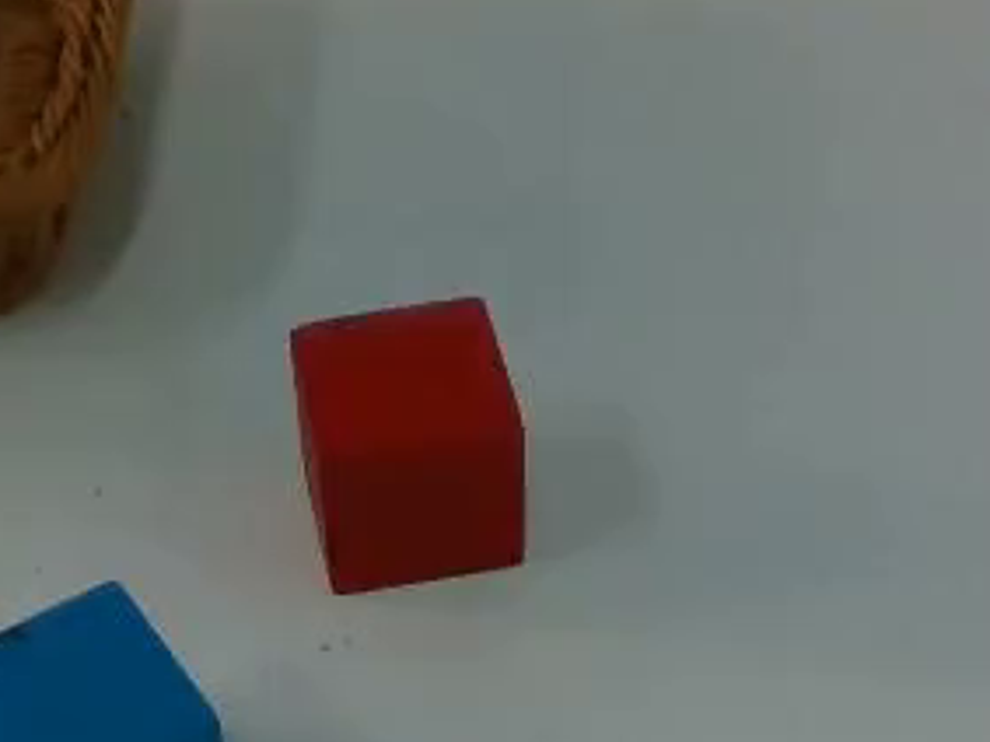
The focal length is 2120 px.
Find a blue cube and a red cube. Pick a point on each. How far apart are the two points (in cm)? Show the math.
Blue cube: pixel (75, 736), depth ≈ 44.8 cm
Red cube: pixel (411, 418), depth ≈ 50.1 cm
Offset across the image ≈ 10.3 cm
Depth offset = 50.1 - 44.8 = 5.3 cm
Distance = √(offset across the image² + depth offset²) = √(10.3² + 5.3²) = 11.6 cm
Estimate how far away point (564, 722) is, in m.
0.504
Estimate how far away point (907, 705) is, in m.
0.501
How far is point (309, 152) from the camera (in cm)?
65.2
